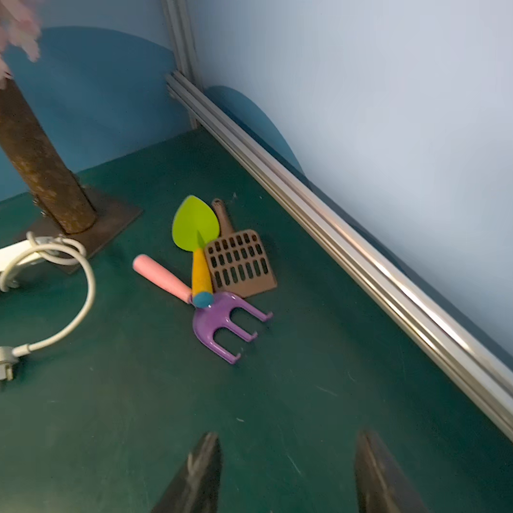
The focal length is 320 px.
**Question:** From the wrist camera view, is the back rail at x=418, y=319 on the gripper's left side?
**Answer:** No.

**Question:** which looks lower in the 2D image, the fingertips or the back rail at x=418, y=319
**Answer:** The fingertips.

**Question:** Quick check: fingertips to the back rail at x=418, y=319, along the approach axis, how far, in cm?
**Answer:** Approximately 21 cm.

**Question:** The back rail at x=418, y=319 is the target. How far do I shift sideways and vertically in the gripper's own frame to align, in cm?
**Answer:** 13 cm right, 10 cm down.

